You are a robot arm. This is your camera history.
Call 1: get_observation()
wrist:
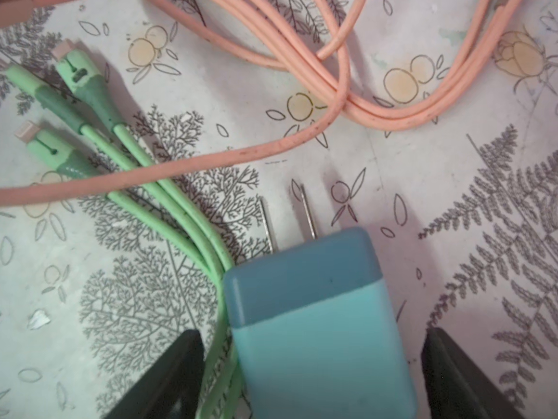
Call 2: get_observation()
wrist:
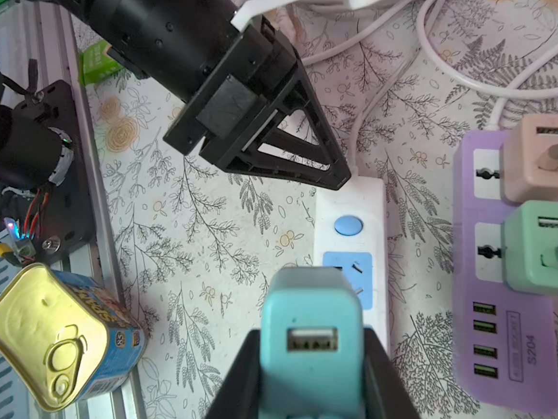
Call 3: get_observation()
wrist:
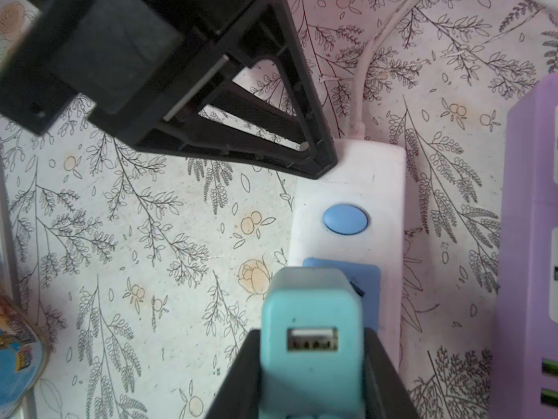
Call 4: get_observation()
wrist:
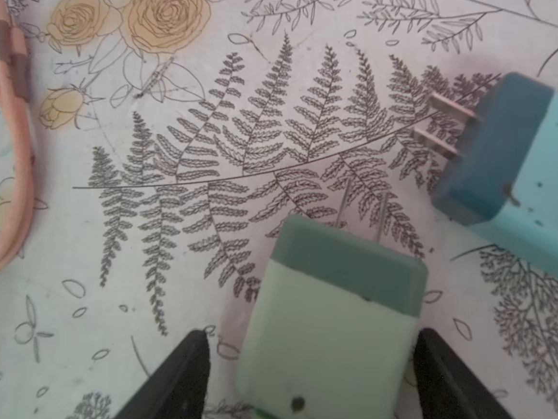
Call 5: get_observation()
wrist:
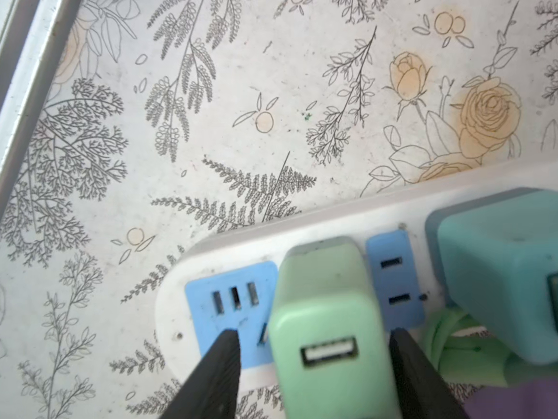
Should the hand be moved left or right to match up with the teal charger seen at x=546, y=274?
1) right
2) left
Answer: 1) right
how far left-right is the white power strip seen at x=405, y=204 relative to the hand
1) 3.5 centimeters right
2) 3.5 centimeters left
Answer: 1) 3.5 centimeters right
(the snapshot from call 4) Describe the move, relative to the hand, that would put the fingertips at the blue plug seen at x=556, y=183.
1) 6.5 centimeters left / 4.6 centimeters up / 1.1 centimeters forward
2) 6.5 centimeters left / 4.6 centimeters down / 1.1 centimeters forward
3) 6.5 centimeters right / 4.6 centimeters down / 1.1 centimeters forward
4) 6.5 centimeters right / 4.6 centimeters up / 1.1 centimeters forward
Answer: 4) 6.5 centimeters right / 4.6 centimeters up / 1.1 centimeters forward
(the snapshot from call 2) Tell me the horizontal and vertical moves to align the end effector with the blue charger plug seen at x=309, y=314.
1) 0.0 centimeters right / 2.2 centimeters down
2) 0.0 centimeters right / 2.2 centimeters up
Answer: 2) 0.0 centimeters right / 2.2 centimeters up
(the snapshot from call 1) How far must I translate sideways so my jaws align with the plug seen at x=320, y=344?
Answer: 0.3 centimeters right
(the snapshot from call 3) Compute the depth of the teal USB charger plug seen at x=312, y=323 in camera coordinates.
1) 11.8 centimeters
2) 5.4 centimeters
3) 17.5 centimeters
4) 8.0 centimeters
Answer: 4) 8.0 centimeters
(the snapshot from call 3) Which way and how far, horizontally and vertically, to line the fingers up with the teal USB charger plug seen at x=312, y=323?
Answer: 0.1 centimeters right / 1.9 centimeters up
